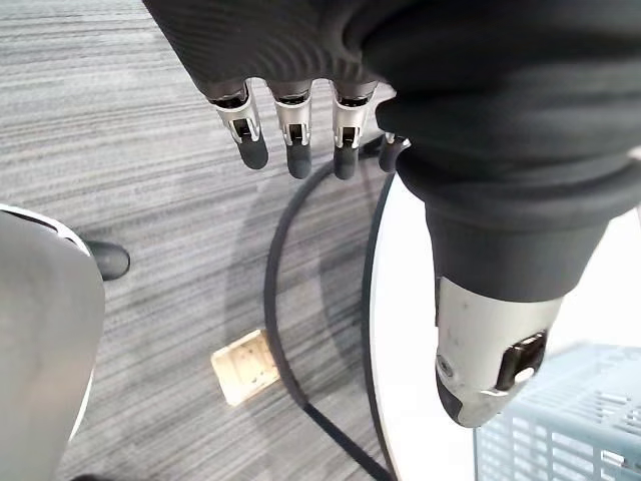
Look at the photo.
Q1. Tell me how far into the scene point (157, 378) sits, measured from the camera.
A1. ~21.2 inches

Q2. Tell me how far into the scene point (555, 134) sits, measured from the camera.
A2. ~1.9 inches

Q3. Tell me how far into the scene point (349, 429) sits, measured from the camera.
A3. ~27.4 inches

